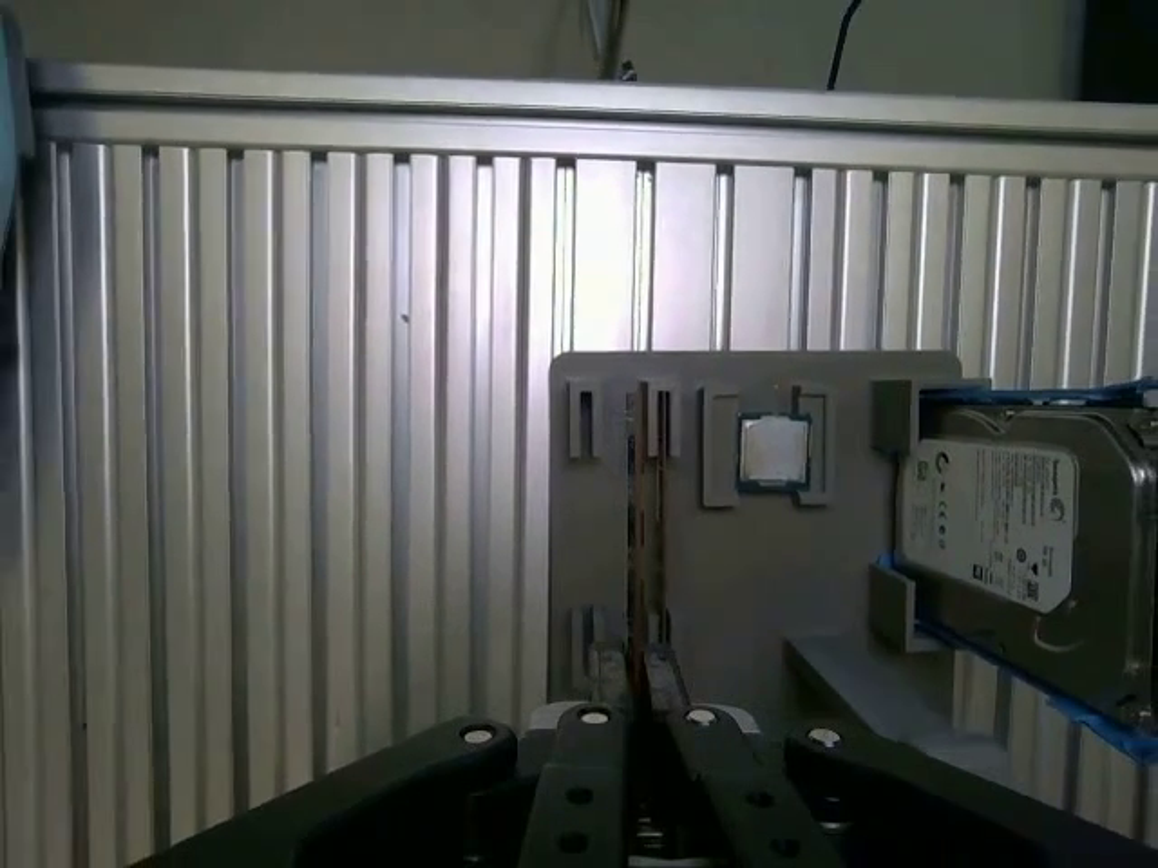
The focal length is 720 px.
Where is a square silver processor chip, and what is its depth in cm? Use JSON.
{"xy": [773, 442], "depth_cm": 33.8}
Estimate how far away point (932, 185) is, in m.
0.35
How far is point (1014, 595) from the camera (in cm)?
26.5
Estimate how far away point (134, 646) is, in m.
0.35
